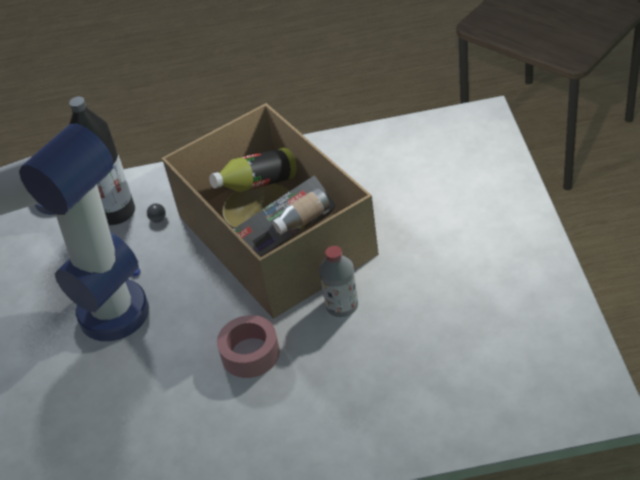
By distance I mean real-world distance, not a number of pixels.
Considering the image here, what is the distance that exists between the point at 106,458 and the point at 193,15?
2644 millimetres

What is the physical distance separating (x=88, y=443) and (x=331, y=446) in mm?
446

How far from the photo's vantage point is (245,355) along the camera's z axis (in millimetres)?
1998

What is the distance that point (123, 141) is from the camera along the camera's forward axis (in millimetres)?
3757

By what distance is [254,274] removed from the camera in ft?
6.789

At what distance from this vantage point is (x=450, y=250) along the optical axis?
2184mm

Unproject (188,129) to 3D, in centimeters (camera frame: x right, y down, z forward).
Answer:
(-45.9, -38.6, 376.1)

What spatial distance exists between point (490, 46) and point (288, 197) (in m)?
1.245

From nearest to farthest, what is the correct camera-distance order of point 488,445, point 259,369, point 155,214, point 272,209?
point 488,445, point 259,369, point 272,209, point 155,214

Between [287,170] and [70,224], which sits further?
[287,170]

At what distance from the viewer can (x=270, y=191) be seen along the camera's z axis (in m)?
2.314

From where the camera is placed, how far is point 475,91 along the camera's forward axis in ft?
12.201

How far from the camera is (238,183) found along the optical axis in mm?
2220

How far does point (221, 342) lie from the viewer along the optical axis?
2026 millimetres

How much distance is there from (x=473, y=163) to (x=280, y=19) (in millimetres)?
1989

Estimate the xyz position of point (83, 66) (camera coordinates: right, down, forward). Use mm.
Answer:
(-899, -659, 4096)

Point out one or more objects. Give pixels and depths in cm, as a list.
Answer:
- bottle [302,211]: 209.6 cm

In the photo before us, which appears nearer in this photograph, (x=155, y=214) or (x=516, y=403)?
(x=516, y=403)
